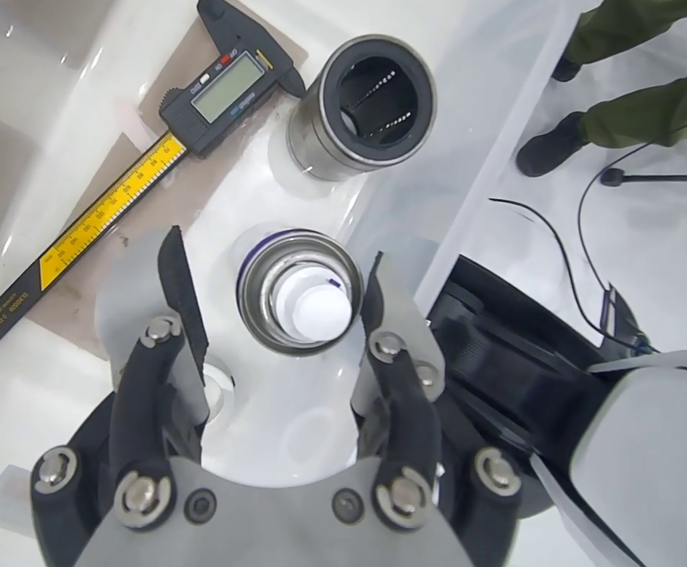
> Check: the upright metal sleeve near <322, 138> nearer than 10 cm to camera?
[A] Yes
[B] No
[B] No
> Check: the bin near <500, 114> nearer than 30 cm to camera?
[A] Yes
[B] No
[A] Yes
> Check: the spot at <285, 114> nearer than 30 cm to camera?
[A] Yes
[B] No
[A] Yes
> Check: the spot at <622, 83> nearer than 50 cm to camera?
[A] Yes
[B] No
[B] No
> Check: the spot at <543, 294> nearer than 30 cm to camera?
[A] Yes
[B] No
[B] No
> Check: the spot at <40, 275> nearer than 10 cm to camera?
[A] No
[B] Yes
[A] No
